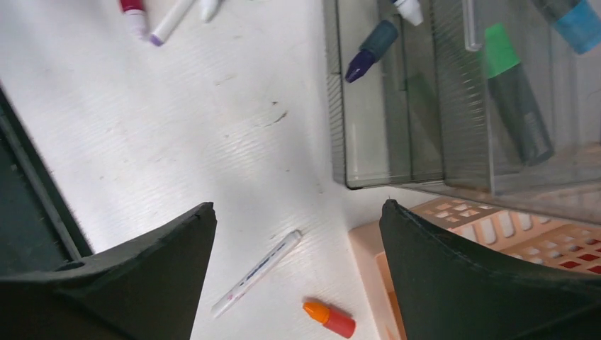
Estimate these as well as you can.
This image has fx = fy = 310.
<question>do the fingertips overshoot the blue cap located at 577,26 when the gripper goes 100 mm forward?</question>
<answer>No</answer>
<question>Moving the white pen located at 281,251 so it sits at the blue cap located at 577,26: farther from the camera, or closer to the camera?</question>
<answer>closer</answer>
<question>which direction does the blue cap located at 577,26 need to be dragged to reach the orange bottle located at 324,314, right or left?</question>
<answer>left</answer>
